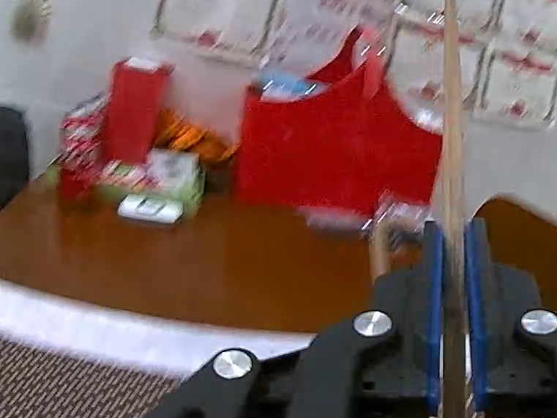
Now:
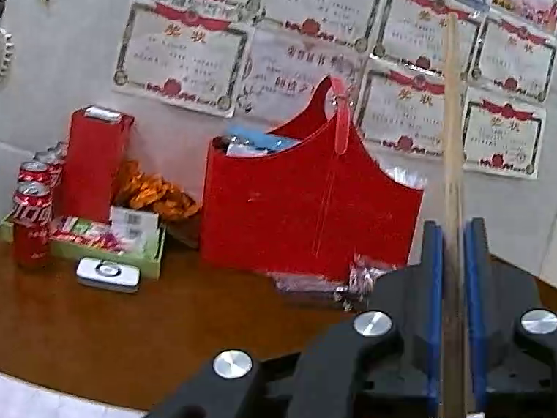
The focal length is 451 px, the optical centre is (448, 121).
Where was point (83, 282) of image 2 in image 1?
[125, 219]
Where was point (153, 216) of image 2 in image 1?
[192, 157]
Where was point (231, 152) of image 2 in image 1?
[265, 98]
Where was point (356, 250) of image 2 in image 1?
[385, 187]
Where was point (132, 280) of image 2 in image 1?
[172, 216]
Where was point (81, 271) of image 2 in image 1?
[124, 208]
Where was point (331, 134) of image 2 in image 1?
[361, 80]
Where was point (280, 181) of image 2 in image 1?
[313, 123]
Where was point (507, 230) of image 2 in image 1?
[526, 179]
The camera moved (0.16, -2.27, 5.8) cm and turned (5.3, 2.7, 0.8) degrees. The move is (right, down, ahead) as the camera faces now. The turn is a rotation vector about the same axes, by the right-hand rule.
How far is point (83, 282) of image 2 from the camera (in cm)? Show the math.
Same point in image 1: (125, 219)
Lens distortion: too large to triangulate
Depth by eye: about 43.6 cm
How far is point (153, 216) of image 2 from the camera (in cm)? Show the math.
Same point in image 1: (192, 157)
Lens distortion: too large to triangulate
Depth by eye: about 66.1 cm
